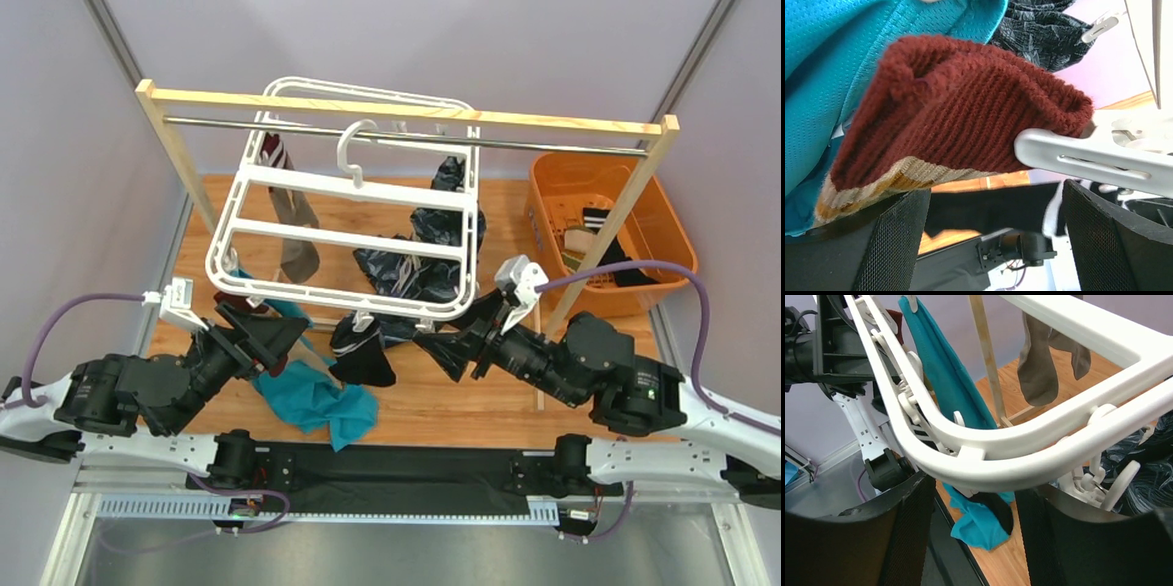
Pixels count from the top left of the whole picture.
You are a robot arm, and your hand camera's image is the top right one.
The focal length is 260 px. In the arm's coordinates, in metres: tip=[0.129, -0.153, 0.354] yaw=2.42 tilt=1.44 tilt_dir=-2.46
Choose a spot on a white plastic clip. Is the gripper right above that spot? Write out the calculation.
White plastic clip: pixel (1099, 161)
Where the gripper would land: (791, 244)
Offset right in the image: about -0.028 m (as if seen from straight overhead; perspective puts the point's pixel right of the landing spot)
Offset up in the image: about -0.014 m (as if seen from straight overhead; perspective puts the point's pixel above the landing spot)
Image right, in the arm's axes = (cos(yaw), sin(yaw)) = (cos(2.42), sin(2.42)) = (-0.751, 0.661)
Image up, in the arm's axes = (-sin(yaw), cos(yaw)) = (-0.661, -0.751)
Move = offset right * image right + offset up * image up = -0.028 * (-0.751, 0.661) + (-0.014) * (-0.661, -0.751) = (0.030, -0.008) m
Goal = tip + move = (0.129, -0.153) + (0.030, -0.008) = (0.159, -0.161) m
Distance to move = sqrt(0.030^2 + (-0.008)^2) = 0.031 m
Lined up (within 0.02 m)? 0.031 >= 0.02, so no
